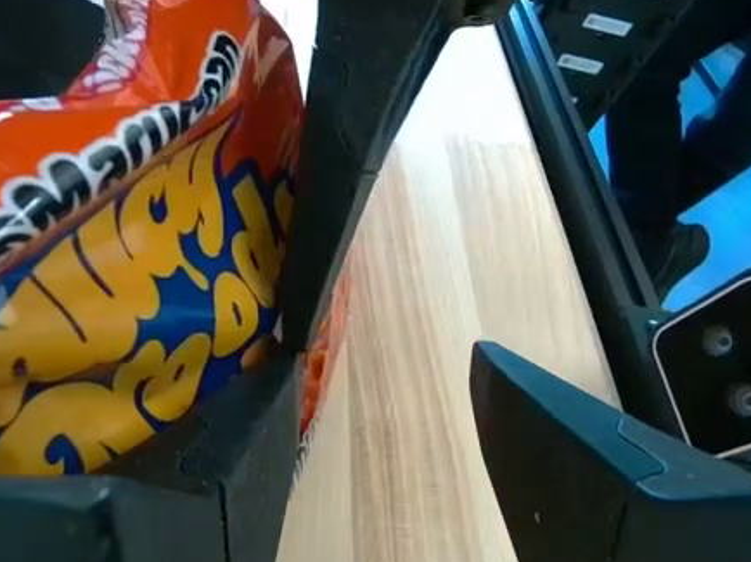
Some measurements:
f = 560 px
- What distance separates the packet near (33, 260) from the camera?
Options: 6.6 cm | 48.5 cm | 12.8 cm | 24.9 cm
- 6.6 cm
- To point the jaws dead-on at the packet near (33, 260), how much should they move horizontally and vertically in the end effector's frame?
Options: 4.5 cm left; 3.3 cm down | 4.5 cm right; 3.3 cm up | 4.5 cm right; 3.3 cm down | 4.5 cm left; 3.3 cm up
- 4.5 cm left; 3.3 cm up
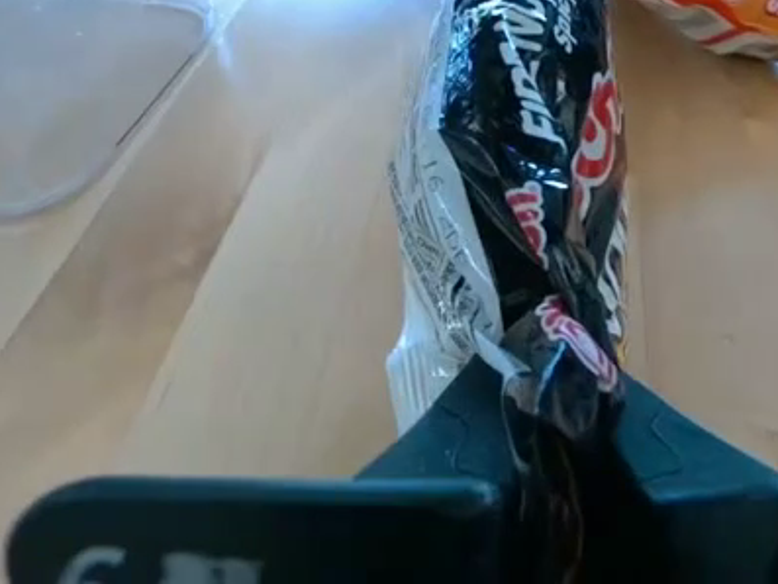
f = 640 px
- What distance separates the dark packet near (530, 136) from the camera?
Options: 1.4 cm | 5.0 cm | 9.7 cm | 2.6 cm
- 9.7 cm
